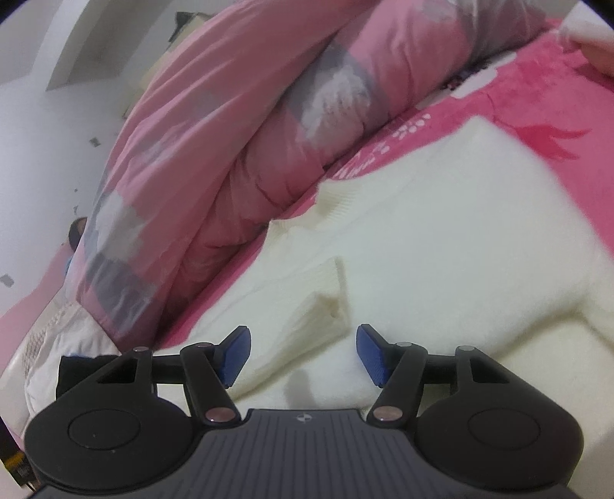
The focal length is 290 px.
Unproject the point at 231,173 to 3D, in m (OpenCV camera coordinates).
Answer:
(-0.122, -0.151, 0.451)

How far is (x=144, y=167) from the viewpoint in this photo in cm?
37.2

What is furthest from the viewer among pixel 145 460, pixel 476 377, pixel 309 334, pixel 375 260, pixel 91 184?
pixel 91 184

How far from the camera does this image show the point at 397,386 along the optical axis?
7.0 cm

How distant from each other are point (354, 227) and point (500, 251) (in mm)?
127

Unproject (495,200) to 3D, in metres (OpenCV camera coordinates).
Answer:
(0.110, -0.037, 0.135)

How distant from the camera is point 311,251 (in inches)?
10.93

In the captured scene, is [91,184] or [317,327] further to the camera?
[91,184]

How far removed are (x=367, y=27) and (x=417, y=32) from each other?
8.1 cm

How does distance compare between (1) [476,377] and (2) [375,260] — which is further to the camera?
(2) [375,260]

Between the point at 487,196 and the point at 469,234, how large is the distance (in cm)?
3.0

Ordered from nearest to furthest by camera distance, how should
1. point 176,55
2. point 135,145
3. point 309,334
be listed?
point 309,334 → point 176,55 → point 135,145

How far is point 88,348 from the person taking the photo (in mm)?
439

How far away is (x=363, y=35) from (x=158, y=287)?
0.555 metres

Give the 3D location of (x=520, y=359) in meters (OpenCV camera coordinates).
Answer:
(0.085, 0.038, 0.085)

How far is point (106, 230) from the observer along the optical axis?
416 mm

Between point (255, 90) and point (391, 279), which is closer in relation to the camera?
point (391, 279)

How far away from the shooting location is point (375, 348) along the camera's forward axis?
0.331 feet

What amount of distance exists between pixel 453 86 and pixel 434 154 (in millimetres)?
250

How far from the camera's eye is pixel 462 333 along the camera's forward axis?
108mm

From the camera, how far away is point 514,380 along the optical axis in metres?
0.060

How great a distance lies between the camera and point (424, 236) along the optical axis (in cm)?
16.7

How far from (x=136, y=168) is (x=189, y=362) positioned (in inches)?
16.11
